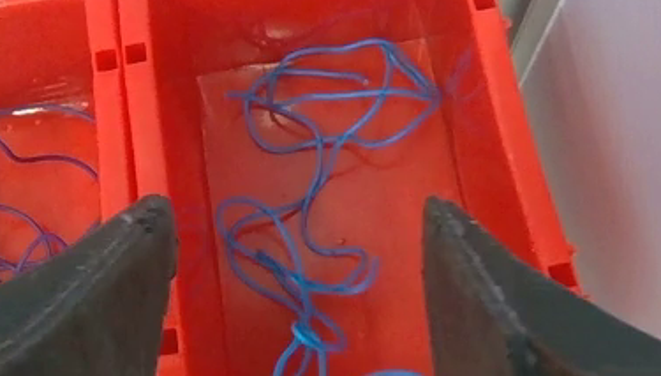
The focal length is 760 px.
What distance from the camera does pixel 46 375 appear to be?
0.085 metres

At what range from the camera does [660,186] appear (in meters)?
0.199

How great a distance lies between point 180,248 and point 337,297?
0.082 m

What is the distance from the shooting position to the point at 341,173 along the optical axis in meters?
0.299

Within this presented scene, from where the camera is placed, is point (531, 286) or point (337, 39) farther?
point (337, 39)

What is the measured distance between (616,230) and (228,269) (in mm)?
140

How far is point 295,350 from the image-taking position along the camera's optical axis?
0.285 metres

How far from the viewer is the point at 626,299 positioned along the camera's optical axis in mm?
234

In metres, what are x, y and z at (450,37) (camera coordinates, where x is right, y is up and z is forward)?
(0.042, 0.053, 0.264)

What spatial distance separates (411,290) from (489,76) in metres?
0.094

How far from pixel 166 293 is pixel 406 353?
15.7 centimetres

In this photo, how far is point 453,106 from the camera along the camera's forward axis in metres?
0.279

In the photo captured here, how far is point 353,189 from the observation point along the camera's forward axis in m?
0.298

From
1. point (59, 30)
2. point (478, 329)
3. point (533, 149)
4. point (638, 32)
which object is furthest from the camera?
point (59, 30)

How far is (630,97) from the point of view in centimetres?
20.7

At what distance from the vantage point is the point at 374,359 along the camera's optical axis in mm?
283

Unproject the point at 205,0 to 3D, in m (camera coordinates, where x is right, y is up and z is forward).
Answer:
(-0.043, 0.065, 0.257)

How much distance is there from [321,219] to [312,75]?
5.8cm

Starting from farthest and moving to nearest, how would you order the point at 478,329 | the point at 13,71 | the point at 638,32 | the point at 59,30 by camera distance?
the point at 13,71 → the point at 59,30 → the point at 638,32 → the point at 478,329

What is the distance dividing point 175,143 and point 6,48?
0.076 meters

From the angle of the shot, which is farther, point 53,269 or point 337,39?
point 337,39

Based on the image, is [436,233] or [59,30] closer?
[436,233]

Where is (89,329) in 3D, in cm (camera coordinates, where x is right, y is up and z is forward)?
(-3.1, -1.8, 10.0)
